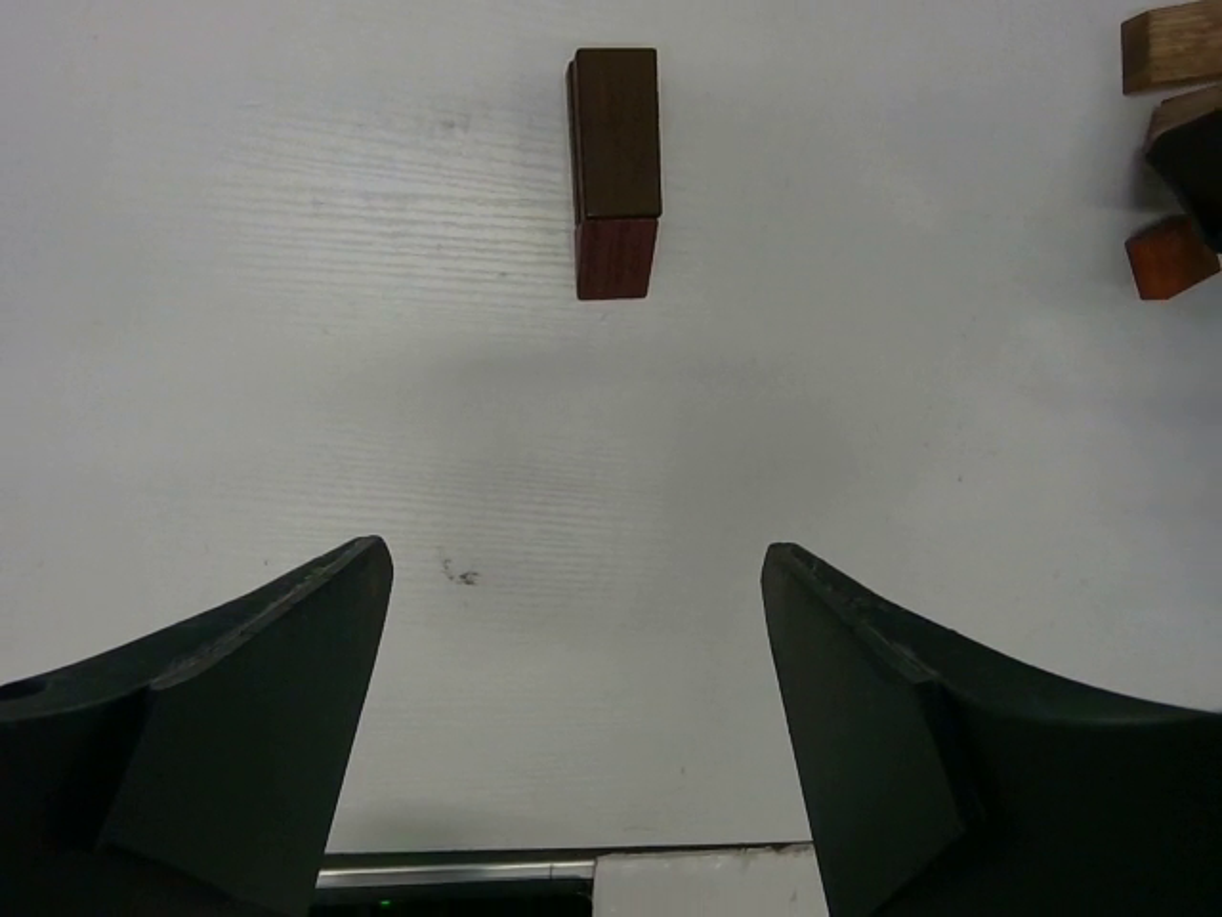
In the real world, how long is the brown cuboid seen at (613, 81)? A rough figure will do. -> Roughly 4 inches
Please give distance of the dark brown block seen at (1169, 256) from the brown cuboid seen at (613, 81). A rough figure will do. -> Roughly 10 inches
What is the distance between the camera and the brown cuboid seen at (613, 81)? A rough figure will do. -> Roughly 11 inches
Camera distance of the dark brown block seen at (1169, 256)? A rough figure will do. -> Roughly 13 inches
